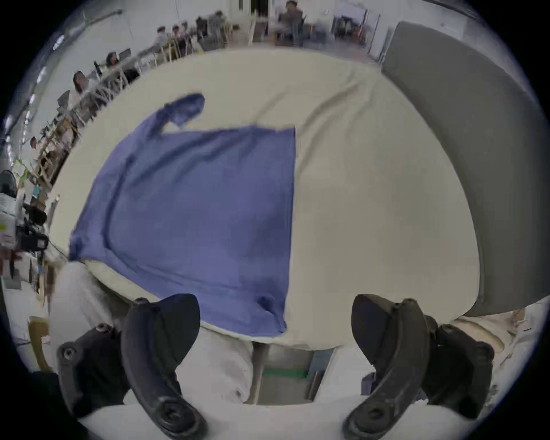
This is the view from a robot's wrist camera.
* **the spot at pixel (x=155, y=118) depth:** 34.0cm
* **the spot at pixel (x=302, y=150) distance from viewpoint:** 28.5cm
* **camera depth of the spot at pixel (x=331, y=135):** 30.5cm
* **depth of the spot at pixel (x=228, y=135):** 29.8cm
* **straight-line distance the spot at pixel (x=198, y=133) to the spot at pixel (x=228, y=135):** 7.7cm
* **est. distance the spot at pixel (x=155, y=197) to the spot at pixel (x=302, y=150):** 30.1cm
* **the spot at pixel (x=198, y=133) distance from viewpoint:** 30.3cm
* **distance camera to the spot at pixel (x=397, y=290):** 23.9cm
